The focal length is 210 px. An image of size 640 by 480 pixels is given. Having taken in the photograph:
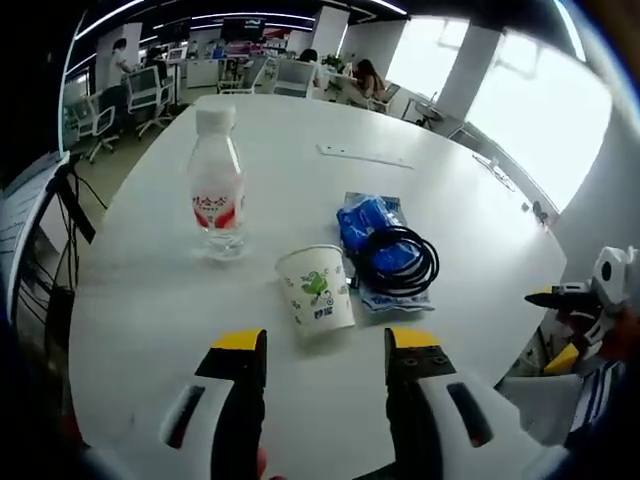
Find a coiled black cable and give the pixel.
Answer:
(400,260)

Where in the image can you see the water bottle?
(217, 183)

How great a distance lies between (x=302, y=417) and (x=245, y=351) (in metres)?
0.14

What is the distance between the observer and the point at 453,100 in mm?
2100

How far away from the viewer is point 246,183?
13.36 inches

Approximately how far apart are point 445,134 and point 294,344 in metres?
1.74

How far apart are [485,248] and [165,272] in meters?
0.62

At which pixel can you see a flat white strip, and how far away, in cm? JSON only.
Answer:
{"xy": [362, 155], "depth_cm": 52.2}

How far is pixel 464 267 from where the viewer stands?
0.34m

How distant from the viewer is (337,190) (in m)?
0.39

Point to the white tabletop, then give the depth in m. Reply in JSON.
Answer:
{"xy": [150, 290], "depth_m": 0.179}

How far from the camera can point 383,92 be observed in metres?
2.27

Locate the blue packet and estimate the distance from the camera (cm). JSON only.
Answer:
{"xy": [365, 222], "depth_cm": 30.9}

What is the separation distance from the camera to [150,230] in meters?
0.23

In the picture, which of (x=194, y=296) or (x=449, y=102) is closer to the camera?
(x=194, y=296)

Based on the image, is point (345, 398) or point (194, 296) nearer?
point (345, 398)

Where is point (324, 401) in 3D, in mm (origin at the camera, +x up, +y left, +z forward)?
(-161, 2, 162)

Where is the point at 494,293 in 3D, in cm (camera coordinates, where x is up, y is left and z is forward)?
(-11.3, -34.3, 31.7)

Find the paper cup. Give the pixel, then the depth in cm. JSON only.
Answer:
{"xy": [316, 287], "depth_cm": 18.3}

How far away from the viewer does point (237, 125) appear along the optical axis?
49.4 centimetres

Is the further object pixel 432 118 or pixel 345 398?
pixel 432 118

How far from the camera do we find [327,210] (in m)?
0.34

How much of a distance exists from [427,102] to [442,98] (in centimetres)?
35.8
